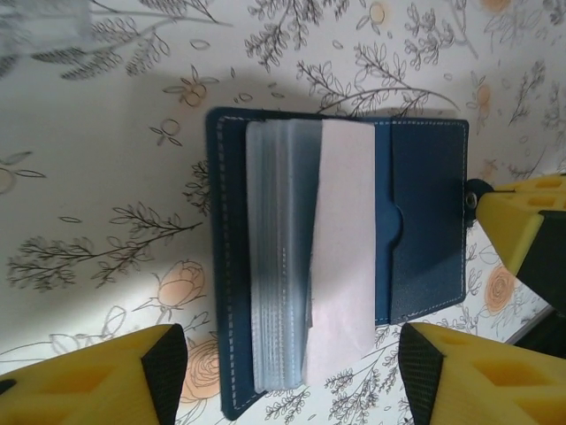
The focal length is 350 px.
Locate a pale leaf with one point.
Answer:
(343,257)

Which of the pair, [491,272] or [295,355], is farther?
[491,272]

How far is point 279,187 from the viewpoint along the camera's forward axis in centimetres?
10.8

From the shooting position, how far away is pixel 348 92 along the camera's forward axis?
155 mm

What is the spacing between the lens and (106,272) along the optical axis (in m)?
0.12

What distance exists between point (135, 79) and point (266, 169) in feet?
0.17

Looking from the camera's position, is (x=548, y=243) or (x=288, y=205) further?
(x=548, y=243)

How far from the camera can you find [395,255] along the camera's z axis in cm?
16.8

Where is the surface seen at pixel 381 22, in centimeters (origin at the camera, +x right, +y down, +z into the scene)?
(4.4, -8.8, 15.8)

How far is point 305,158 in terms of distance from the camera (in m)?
0.11

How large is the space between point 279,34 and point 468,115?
0.13 m

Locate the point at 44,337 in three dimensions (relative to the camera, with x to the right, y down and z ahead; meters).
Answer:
(-0.077, 0.040, 0.109)

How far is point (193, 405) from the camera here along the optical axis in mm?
140

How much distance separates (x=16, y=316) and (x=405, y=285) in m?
0.16

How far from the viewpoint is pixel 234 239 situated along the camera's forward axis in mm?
112

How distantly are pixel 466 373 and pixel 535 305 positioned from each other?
0.29 m

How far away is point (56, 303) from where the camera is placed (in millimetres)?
109
